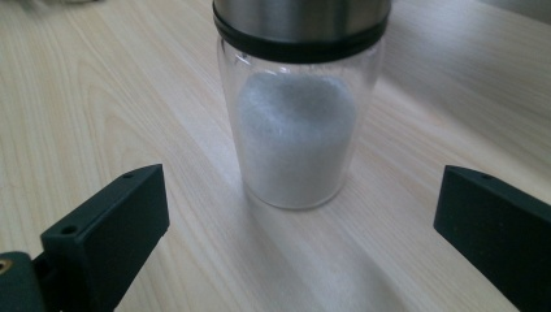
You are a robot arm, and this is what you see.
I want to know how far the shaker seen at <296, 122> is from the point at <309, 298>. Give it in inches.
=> ~3.2in
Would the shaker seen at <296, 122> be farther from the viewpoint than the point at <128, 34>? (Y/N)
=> N
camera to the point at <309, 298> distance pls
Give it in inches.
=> ~5.1in
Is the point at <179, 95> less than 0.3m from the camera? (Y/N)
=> Y
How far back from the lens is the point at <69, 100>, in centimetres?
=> ~21.8cm
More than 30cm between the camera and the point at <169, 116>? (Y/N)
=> N
